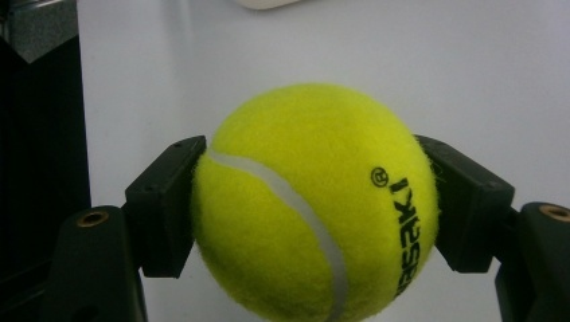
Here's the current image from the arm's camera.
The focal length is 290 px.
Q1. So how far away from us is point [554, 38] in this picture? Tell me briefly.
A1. Point [554, 38] sits 19.2cm from the camera.

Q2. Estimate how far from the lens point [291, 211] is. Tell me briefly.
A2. Relative to the camera, point [291, 211] sits at a depth of 6.5cm.

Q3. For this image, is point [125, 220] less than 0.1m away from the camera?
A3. Yes

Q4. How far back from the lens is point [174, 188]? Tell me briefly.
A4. The range from the camera to point [174, 188] is 7.6cm.

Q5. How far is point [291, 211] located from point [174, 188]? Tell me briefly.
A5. The vector from point [291, 211] to point [174, 188] has a length of 3.2cm.

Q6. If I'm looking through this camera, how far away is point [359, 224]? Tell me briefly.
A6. The camera sees point [359, 224] at a depth of 6.4cm.

